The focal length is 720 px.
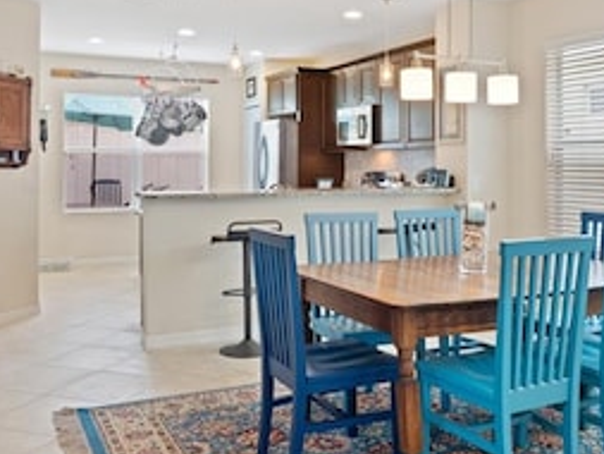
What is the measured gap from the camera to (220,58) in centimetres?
864

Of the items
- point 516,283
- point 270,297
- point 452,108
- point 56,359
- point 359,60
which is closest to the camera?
point 516,283

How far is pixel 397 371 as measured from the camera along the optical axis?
2832mm

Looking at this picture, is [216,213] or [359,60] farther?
[359,60]

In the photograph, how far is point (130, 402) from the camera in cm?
393

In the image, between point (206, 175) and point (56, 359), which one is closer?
point (56, 359)

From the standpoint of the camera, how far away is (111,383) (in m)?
4.27

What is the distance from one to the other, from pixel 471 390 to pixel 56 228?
23.3 ft

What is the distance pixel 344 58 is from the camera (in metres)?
8.07

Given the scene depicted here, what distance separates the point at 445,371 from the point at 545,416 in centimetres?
100

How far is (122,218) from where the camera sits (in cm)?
907

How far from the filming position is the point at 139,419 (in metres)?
3.67

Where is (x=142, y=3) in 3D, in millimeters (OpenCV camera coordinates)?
(-1298, -1829, 5804)

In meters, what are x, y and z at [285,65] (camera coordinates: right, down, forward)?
(-0.20, -2.02, 8.85)

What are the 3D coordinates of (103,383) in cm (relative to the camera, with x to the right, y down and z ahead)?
(-111, 87, 427)

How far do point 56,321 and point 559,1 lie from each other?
4.54 meters

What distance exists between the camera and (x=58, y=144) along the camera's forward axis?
8.77 m

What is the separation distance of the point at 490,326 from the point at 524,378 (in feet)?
0.71

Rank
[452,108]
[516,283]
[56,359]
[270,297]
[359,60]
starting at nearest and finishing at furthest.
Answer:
[516,283] → [270,297] → [56,359] → [452,108] → [359,60]

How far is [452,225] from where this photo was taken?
4122 millimetres

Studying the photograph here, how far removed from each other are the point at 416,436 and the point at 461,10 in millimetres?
3735

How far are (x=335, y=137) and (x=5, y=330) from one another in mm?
3896

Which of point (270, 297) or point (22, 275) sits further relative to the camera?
point (22, 275)
